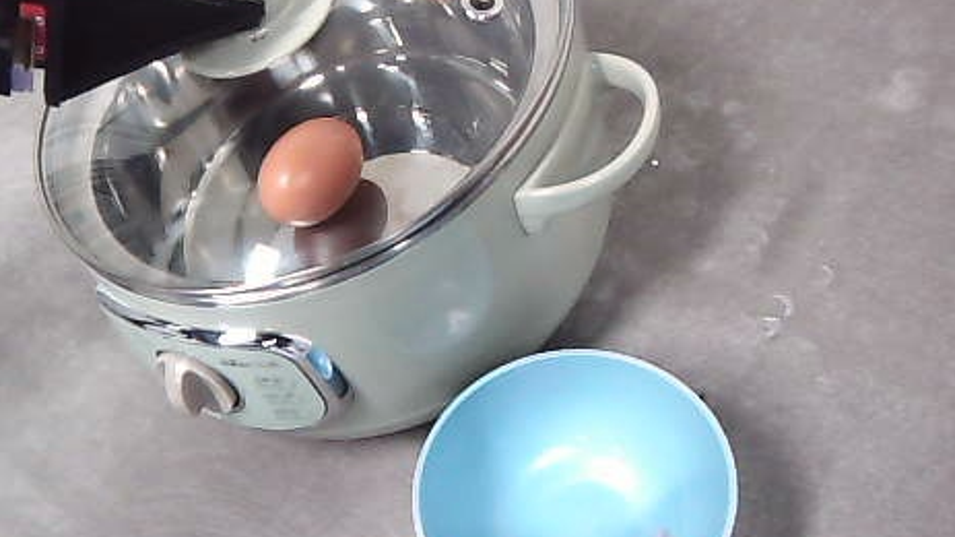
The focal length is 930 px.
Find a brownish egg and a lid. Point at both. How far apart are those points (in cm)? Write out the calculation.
Brownish egg: at (312, 172), depth ≈ 43.2 cm
Lid: at (432, 96), depth ≈ 47.7 cm
Offset in the image plane ≈ 7.8 cm
Depth offset = 47.7 - 43.2 = 4.5 cm
Total distance = √(offset in the image plane² + depth offset²) = √(7.8² + 4.5²) = 9.0 cm
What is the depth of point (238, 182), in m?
0.50
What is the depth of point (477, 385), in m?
0.38
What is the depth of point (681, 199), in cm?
45.8
